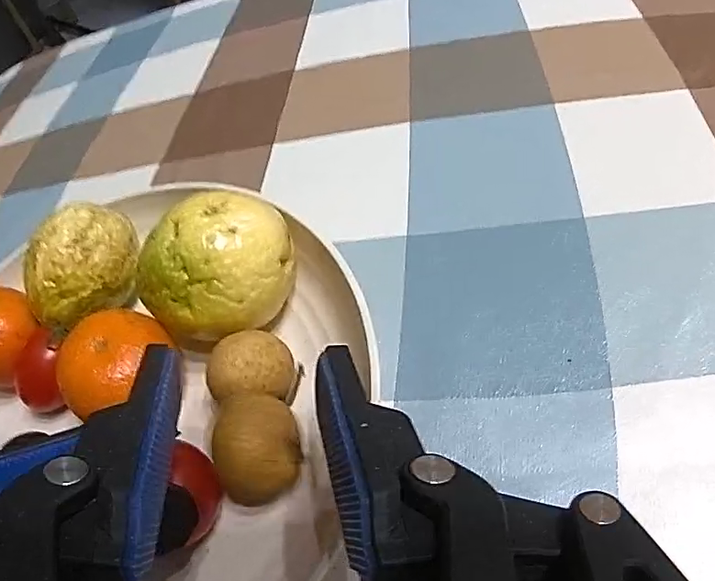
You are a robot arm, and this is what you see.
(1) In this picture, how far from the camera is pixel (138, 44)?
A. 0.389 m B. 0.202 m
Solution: A
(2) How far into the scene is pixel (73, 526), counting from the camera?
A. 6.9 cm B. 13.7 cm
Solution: A
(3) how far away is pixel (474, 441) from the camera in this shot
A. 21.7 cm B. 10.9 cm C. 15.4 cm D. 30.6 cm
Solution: C
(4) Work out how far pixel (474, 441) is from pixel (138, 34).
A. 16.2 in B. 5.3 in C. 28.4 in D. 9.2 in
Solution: A
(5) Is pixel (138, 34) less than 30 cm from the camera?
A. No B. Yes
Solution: A
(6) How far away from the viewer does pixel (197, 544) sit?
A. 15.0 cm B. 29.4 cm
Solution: A
